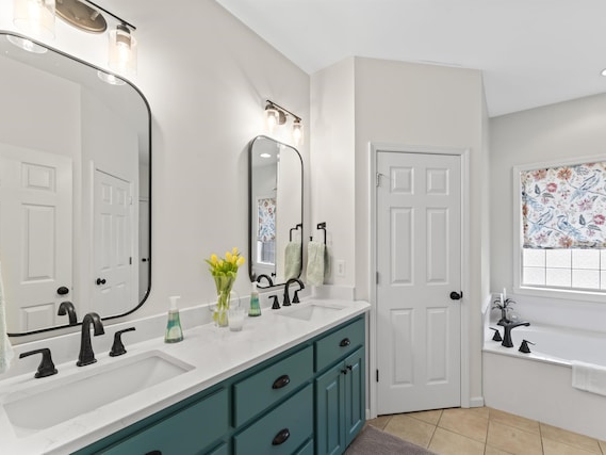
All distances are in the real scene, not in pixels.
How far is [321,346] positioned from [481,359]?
1.65 metres

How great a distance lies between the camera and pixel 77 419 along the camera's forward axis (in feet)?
2.61

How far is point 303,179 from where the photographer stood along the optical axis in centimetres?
245

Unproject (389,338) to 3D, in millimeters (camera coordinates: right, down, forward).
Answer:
(682, 870, 2291)

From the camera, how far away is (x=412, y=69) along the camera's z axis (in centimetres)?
234

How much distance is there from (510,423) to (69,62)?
11.1ft

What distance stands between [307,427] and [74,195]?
1465 millimetres

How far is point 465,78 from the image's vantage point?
238 centimetres

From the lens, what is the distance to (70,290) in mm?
1176

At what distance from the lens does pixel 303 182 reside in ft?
8.01

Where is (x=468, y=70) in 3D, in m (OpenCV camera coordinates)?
(1.37, -1.30, 2.39)

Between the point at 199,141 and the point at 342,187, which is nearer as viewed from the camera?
the point at 199,141

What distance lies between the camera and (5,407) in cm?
92

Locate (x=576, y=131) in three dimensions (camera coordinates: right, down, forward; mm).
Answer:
(2752, -963, 2840)

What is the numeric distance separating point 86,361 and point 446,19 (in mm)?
2653

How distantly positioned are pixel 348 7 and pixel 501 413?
3141 mm

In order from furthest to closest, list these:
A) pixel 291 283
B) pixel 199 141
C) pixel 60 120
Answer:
pixel 291 283
pixel 199 141
pixel 60 120

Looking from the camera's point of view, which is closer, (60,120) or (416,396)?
(60,120)

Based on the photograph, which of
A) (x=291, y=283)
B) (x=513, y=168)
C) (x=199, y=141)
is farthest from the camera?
(x=513, y=168)

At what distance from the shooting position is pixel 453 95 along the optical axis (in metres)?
2.37

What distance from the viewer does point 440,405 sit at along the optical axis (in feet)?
7.63

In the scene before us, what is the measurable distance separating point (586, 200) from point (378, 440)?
298 centimetres

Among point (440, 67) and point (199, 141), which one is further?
point (440, 67)
